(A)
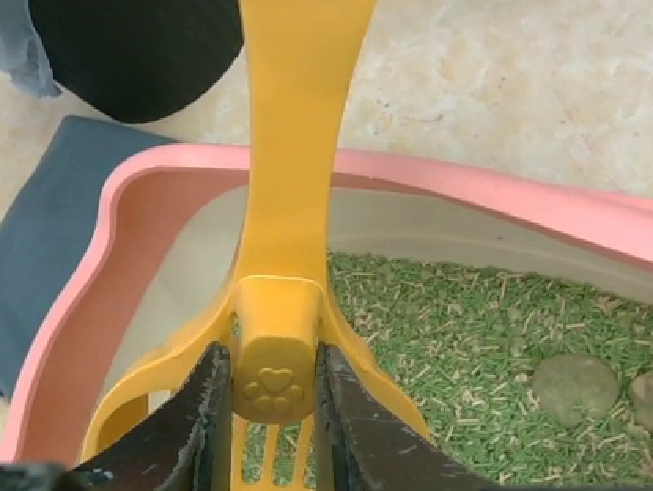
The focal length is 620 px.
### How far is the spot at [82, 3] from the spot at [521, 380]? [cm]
36.4 cm

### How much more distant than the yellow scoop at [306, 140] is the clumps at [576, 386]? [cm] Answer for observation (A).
15.8 cm

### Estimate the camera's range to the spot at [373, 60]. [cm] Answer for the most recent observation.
45.1 cm

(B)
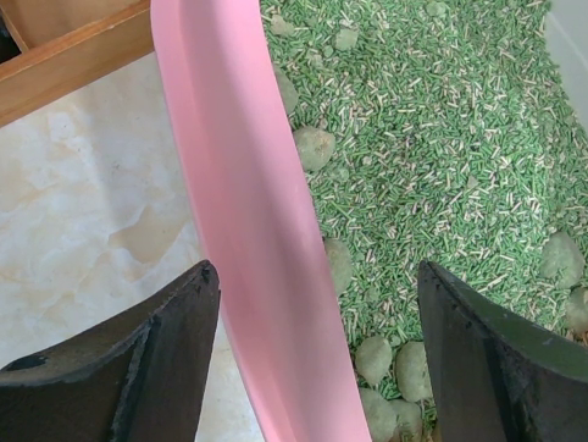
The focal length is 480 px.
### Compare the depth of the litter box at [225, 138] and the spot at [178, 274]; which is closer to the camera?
The litter box at [225, 138]

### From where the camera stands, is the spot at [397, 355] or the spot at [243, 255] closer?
The spot at [243, 255]

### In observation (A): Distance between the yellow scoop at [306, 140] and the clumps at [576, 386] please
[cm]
21.7 cm

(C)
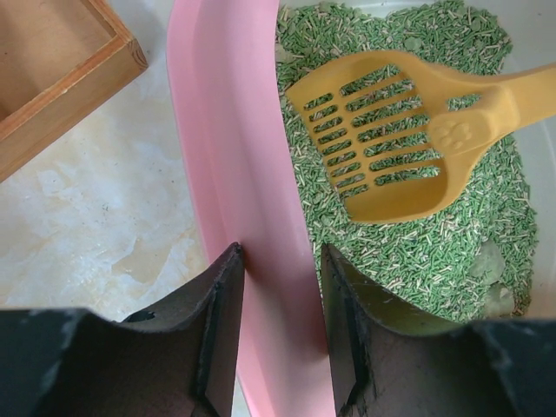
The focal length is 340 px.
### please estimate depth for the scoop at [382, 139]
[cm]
22.9 cm

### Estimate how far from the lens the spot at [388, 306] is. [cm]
8.2 cm

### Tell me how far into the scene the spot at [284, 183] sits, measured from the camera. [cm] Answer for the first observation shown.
13.6 cm

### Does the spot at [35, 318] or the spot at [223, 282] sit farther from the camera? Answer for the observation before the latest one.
The spot at [35, 318]

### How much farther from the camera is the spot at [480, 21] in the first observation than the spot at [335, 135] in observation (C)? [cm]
18.8 cm

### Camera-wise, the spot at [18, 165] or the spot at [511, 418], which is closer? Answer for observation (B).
The spot at [511, 418]

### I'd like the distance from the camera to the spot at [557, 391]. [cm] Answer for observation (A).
29.1 cm

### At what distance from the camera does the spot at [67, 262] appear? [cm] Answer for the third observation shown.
22.7 cm

